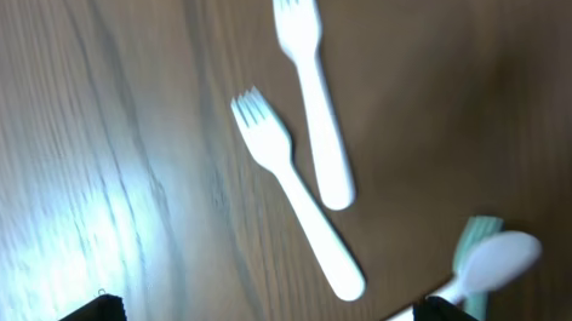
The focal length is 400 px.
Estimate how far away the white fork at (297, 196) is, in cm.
28.1
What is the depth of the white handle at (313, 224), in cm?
28.6
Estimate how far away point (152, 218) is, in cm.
27.6
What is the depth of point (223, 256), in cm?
27.8
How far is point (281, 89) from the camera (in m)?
0.270
